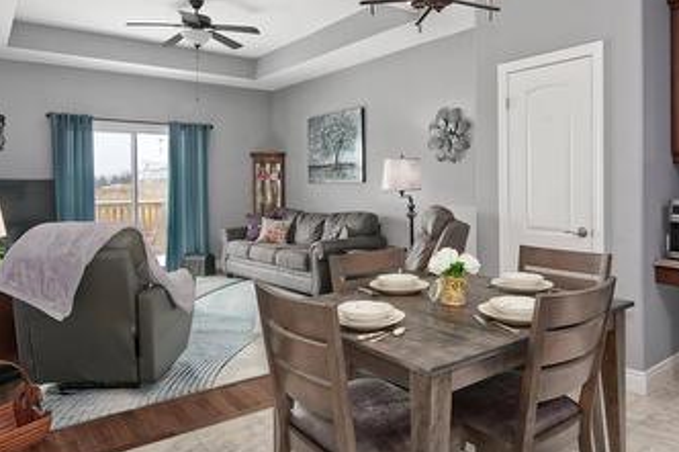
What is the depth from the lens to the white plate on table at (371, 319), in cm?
178.3
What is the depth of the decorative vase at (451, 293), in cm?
211.7
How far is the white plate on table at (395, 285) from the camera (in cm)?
229.6
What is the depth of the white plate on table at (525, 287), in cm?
228.0
